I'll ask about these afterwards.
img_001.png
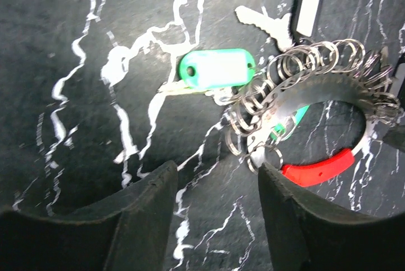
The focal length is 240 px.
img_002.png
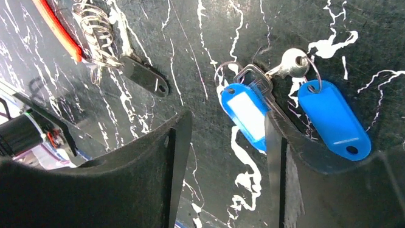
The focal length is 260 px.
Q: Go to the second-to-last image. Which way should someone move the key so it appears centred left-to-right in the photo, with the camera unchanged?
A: left
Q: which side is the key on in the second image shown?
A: right
